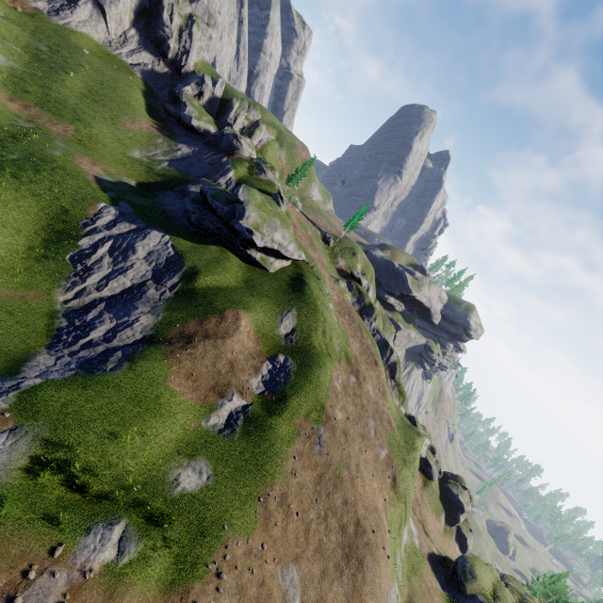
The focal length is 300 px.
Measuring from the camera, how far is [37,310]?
2391 cm

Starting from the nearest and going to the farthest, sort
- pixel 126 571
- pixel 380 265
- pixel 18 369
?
pixel 126 571 → pixel 18 369 → pixel 380 265

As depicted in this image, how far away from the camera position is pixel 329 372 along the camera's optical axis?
3166cm

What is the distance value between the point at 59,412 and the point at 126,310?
1192cm

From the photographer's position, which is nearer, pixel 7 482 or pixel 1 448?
pixel 7 482

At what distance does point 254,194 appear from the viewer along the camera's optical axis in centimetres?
3603

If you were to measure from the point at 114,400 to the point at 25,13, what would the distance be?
64964 mm

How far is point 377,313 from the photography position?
5569 centimetres

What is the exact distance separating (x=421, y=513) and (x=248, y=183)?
53337mm

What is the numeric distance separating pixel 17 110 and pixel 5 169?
12645 millimetres

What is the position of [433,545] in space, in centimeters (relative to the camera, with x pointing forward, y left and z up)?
(3519, -1545, -2853)

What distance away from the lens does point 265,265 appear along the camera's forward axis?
124 ft

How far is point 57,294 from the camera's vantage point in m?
26.3

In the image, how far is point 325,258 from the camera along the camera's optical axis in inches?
2168

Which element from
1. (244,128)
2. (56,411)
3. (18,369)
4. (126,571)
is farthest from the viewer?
(244,128)

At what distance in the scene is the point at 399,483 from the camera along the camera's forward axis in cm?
2820

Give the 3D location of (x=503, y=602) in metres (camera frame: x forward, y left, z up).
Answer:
(29.83, -19.99, -29.78)

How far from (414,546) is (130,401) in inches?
1216

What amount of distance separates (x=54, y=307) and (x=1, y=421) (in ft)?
42.7

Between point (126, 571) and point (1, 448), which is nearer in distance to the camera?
point (126, 571)

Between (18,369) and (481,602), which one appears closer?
(18,369)

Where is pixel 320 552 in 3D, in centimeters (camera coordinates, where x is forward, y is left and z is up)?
(1877, -120, -1563)

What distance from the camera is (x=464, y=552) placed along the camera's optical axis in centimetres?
4675
